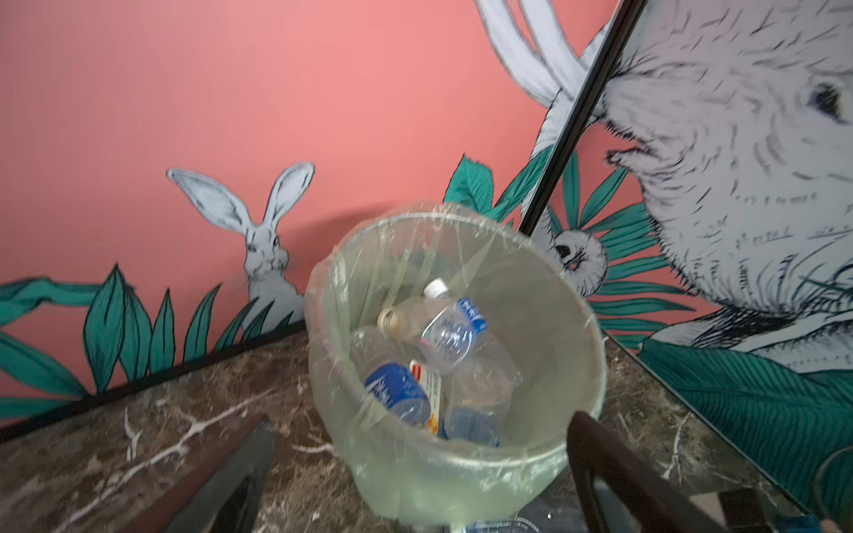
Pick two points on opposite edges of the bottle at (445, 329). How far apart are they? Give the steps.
Physical size ≈ 10.3 cm
Opposite edges: (405, 300), (471, 348)
Size in the image = √((471 - 405)² + (348 - 300)²) = 82 px
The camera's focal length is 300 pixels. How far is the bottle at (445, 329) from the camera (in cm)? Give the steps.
Distance = focal length · physical size / size in the image = 300 · 10.3 / 82 = 37.7 cm
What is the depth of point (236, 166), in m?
0.373
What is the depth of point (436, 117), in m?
0.498
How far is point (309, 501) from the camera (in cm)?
37.7
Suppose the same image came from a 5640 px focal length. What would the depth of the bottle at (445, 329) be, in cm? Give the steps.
Distance = focal length · physical size / size in the image = 5640 · 10.3 / 82 = 708.4 cm
